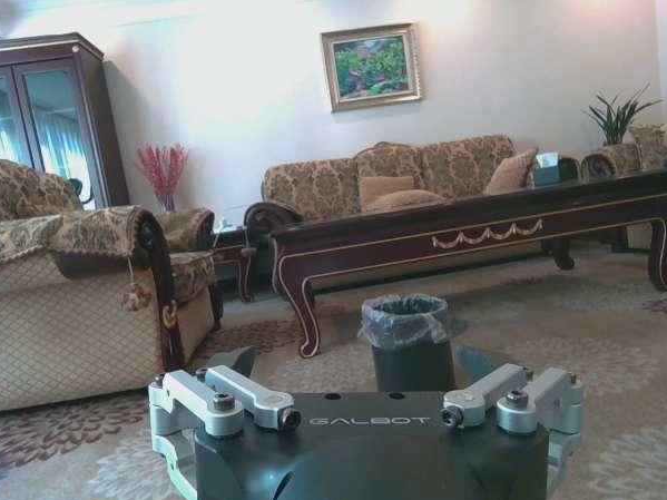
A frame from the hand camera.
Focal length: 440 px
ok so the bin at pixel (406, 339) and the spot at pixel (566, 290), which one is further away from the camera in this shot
spot at pixel (566, 290)
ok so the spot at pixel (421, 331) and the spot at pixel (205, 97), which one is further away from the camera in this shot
spot at pixel (205, 97)
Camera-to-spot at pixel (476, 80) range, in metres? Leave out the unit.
3.79
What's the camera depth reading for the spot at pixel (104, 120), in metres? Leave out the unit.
3.38
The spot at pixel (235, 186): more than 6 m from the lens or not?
No
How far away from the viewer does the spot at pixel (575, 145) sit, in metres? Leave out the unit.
3.88
